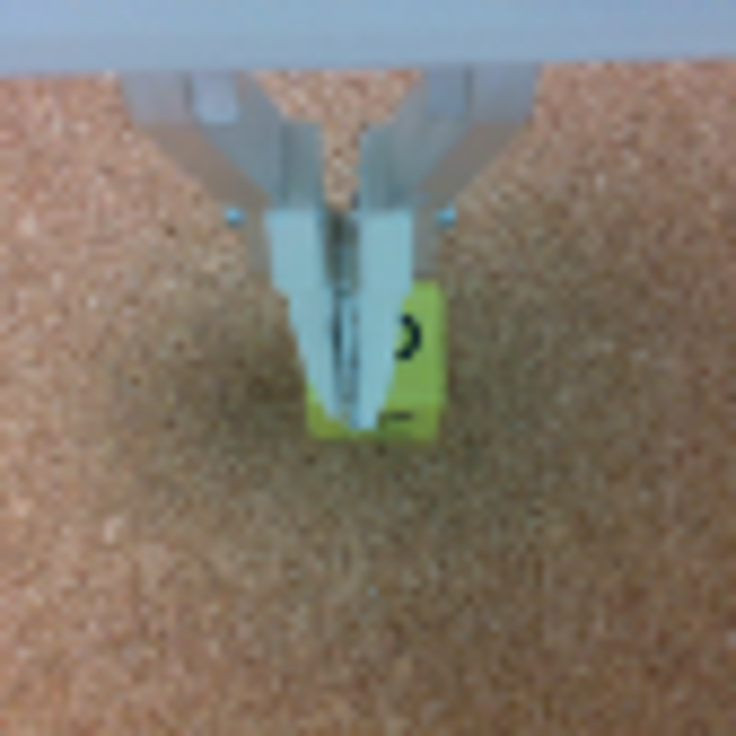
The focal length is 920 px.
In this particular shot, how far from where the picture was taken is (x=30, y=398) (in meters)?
0.265

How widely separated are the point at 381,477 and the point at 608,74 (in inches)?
6.23

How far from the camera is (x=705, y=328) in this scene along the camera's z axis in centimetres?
27.7

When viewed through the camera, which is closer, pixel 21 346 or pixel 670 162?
pixel 21 346

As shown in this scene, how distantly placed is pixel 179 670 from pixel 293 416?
0.074 meters

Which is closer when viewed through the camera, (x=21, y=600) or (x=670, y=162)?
(x=21, y=600)

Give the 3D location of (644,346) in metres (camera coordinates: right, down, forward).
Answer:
(0.079, -0.007, 0.275)

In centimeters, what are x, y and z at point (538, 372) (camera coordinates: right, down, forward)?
(4.8, 0.1, 27.1)

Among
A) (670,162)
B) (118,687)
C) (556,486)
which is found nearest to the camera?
(118,687)

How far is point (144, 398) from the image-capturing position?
0.872ft

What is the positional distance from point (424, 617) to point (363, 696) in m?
0.025

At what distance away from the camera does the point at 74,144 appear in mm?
296

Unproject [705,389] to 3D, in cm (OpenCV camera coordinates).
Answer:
(9.6, 0.6, 27.0)

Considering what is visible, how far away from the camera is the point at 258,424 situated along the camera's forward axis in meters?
0.264

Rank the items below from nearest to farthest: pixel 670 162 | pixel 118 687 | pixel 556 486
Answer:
1. pixel 118 687
2. pixel 556 486
3. pixel 670 162

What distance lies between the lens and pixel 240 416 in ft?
0.868

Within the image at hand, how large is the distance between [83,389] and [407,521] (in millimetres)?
100

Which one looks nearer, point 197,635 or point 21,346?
point 197,635

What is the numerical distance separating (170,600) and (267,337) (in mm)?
79

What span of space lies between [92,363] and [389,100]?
0.128m

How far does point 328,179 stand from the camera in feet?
0.960

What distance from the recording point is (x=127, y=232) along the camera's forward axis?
0.936 feet

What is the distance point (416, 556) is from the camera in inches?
9.88
